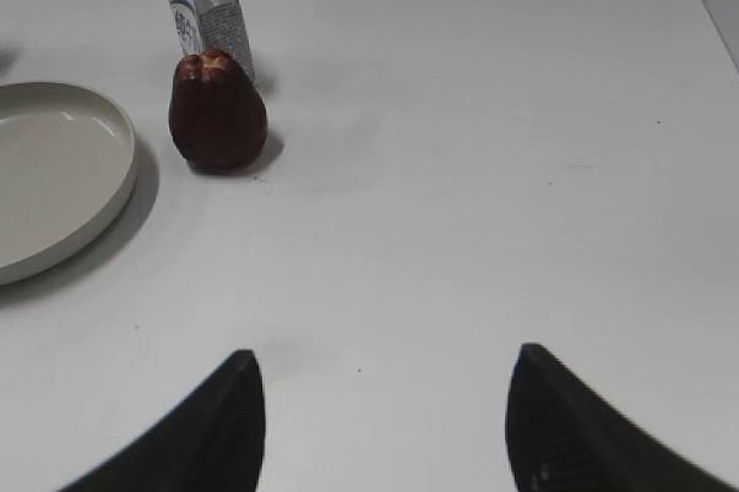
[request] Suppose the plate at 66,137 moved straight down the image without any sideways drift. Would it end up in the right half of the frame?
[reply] no
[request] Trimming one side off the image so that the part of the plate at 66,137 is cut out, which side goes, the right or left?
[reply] left
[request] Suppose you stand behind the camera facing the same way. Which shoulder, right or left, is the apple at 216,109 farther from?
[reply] right
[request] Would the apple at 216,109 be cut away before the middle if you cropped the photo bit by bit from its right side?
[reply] no
